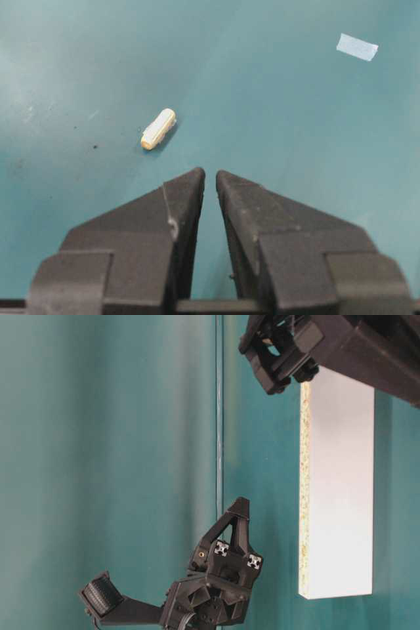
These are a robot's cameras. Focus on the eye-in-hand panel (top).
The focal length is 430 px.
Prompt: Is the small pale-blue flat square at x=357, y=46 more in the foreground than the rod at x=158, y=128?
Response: Nope.

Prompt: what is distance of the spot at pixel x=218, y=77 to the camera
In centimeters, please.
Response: Approximately 26.1 centimeters.

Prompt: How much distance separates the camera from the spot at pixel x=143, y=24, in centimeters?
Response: Approximately 26.8 centimeters.

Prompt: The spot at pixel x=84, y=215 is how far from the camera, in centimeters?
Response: Approximately 20.0 centimeters.

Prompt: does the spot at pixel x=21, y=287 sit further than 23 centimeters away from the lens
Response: Nope.

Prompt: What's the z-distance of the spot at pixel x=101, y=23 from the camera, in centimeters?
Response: Approximately 26.0 centimeters.

